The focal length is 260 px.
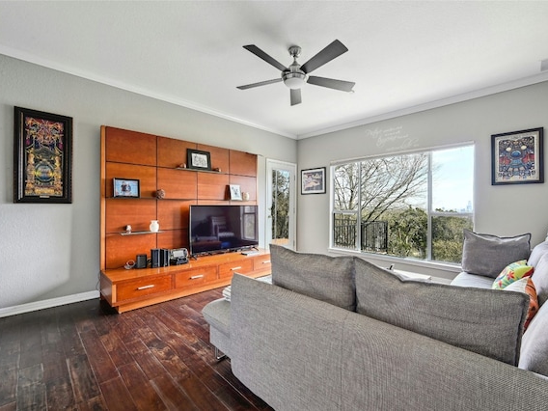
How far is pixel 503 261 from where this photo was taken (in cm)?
252

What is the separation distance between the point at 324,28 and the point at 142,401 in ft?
9.87

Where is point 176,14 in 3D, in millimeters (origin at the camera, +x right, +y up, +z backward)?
(-782, 1530, -2112)

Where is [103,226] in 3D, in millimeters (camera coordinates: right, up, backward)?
(-1985, -243, -3096)

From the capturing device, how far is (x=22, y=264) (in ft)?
9.06

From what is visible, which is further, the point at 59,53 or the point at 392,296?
the point at 59,53

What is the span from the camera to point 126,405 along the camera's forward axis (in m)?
1.52

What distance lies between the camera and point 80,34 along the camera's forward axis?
237 centimetres

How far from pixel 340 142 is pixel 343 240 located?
1873 mm

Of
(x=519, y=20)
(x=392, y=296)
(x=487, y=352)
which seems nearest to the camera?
(x=487, y=352)

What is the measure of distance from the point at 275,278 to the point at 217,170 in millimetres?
2951

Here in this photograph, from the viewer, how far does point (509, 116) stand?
3.15 m

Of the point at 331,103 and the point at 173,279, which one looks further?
the point at 331,103

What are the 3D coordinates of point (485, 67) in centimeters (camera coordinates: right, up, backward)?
(232, 151, -279)

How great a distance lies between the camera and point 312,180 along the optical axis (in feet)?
17.6

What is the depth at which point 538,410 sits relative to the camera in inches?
26.2

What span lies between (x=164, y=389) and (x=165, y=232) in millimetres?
2266

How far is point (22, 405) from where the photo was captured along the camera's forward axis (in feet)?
5.04

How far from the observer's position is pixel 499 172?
321 cm

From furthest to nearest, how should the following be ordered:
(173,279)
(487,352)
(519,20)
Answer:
(173,279) → (519,20) → (487,352)

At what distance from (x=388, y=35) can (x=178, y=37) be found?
1.89 metres

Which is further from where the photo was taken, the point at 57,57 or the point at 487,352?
the point at 57,57

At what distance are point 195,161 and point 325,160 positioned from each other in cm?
255
